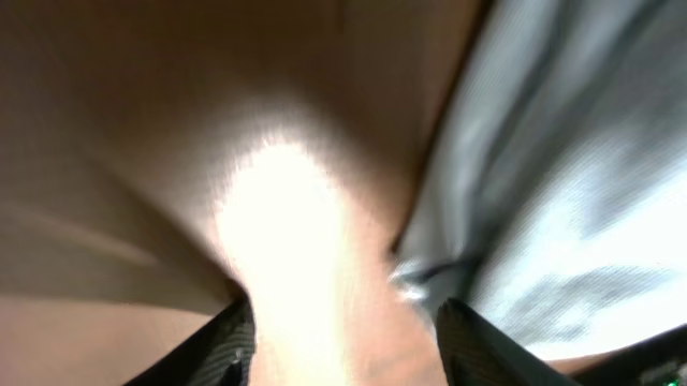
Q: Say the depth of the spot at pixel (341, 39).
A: 0.056 m
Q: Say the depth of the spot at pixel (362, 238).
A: 0.090 m
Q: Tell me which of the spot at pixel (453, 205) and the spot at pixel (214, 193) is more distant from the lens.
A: the spot at pixel (453, 205)
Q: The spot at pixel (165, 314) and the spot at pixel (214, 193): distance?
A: 0.040 m
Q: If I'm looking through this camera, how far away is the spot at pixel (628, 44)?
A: 0.076 m
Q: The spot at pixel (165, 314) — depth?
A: 0.085 m
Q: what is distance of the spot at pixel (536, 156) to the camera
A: 0.091 m
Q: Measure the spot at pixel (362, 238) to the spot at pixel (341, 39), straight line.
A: 0.050 m
